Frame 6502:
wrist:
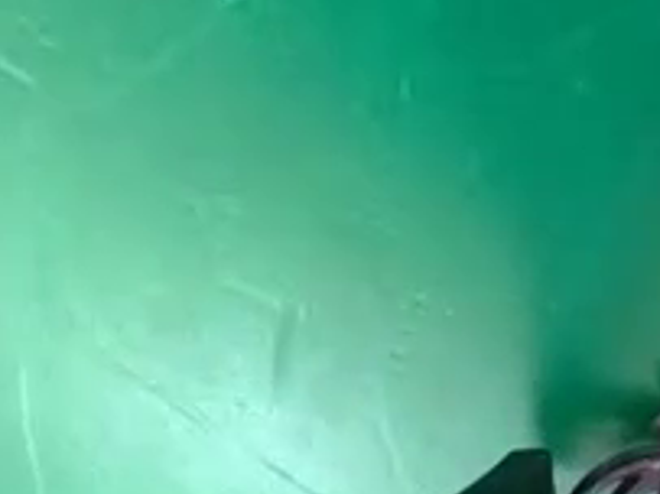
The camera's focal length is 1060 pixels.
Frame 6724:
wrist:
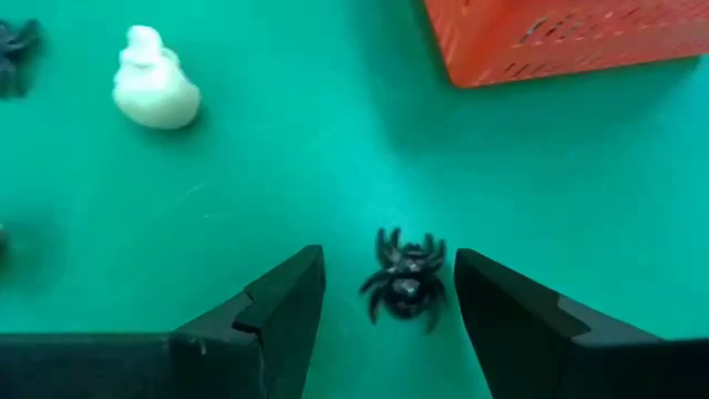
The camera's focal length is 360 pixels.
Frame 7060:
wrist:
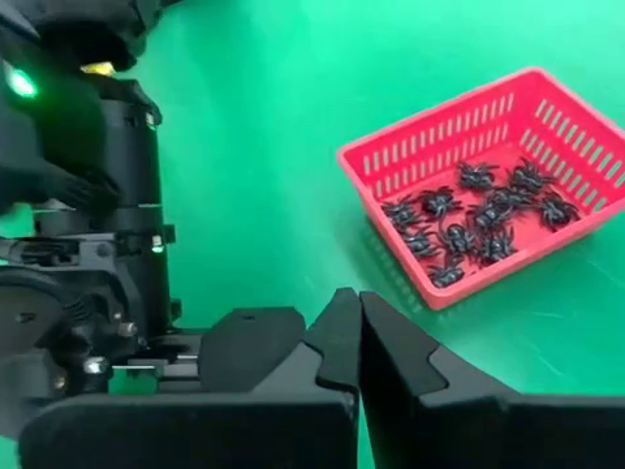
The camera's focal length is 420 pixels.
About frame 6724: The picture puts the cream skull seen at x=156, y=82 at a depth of 10.6 cm.
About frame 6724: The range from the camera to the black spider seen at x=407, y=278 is 11.5 cm.
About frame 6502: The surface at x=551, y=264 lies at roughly 9.6 cm from the camera.
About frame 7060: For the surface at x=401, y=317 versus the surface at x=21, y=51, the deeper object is the surface at x=21, y=51.
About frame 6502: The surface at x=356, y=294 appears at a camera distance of 10.8 cm.
